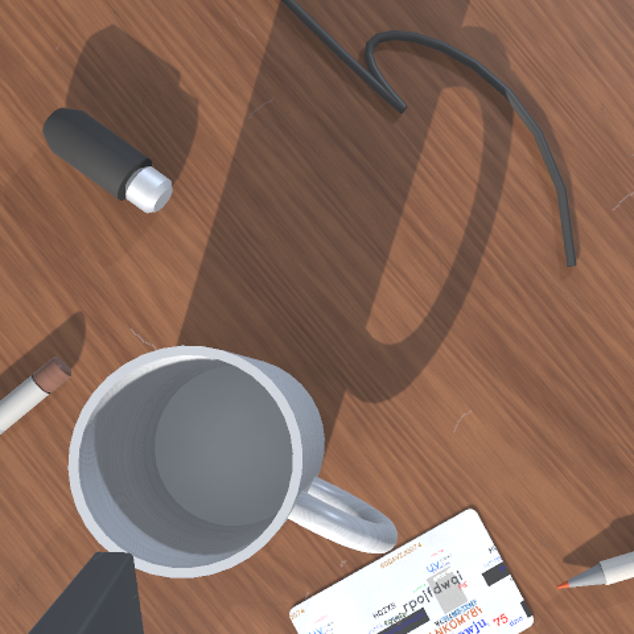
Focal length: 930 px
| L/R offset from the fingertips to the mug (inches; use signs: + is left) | +4.5 |
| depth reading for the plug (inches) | 14.4 |
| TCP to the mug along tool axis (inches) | 8.5 |
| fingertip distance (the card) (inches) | 10.0 |
